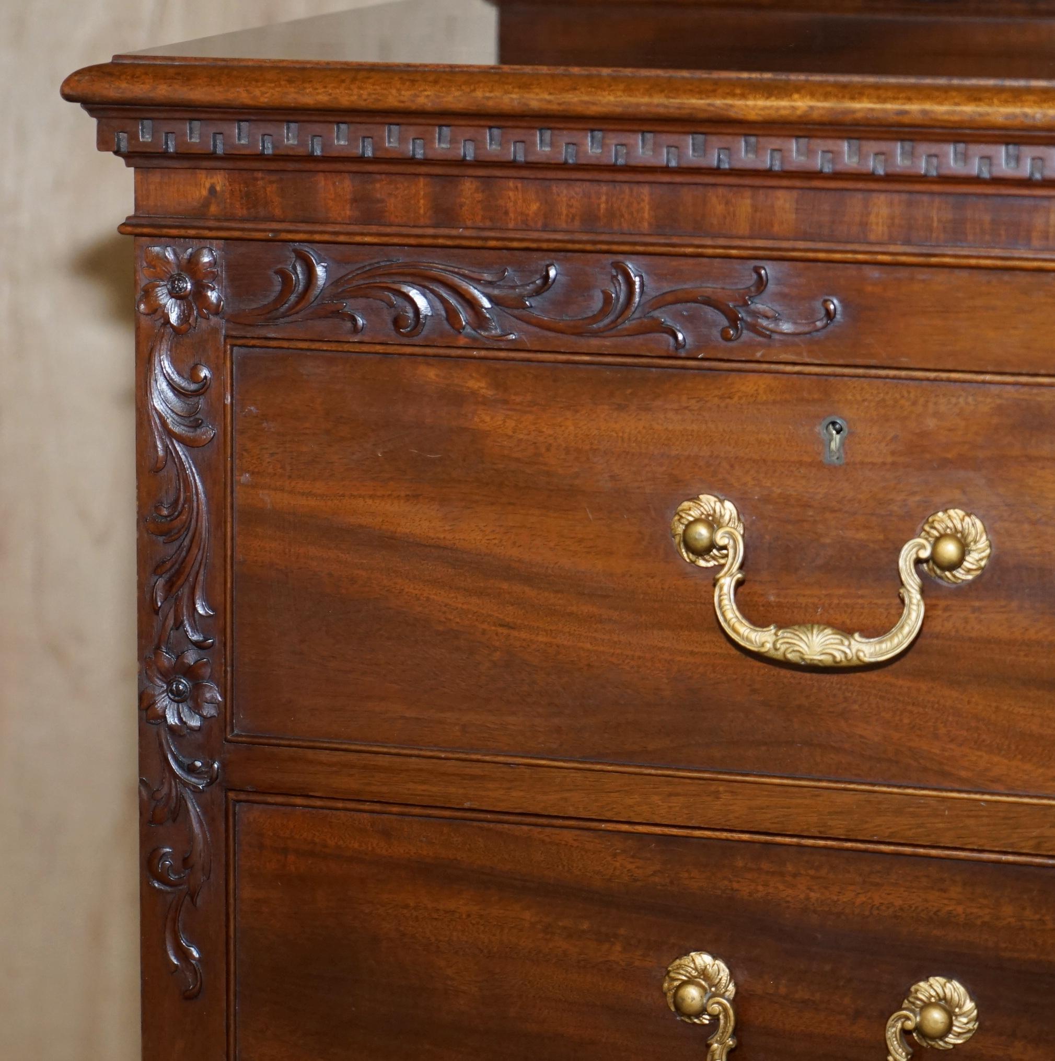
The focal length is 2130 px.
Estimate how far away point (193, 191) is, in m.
0.89
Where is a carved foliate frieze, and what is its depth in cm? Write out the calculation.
Pixel: (511, 301)
Opposite edges: (231, 314), (833, 314)
Span in the image = 833 − 231 = 602 px
Actual span ≈ 25.0 cm
Distance from the camera = focal length × actual span ÷ span in the image = 2130 × 25.0 ÷ 602 = 88.5 cm
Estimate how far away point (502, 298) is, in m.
0.88
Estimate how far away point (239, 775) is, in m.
0.94
